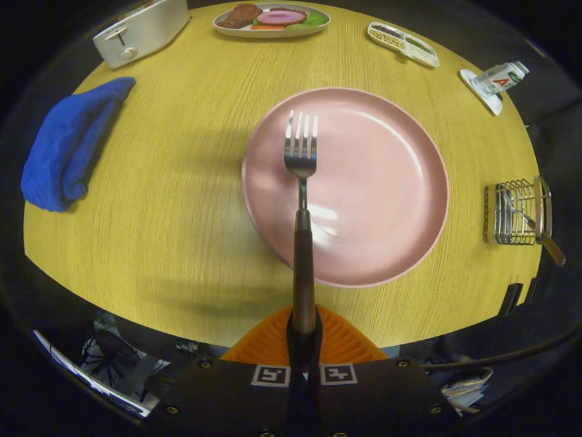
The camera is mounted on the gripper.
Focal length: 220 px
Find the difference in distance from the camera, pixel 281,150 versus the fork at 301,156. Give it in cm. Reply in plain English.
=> Close to 3.2 cm.
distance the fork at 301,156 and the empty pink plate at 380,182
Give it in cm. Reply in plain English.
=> About 9.4 cm apart.
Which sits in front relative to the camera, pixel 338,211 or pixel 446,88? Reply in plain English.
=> It looks like pixel 338,211 is nearer.
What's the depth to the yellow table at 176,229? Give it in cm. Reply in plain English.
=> Estimated at 18.8 cm.
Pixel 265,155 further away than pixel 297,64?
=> no
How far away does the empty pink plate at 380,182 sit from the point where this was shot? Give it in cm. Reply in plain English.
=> 20.2 cm.
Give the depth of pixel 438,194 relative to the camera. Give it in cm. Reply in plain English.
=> It's about 18.7 cm away.
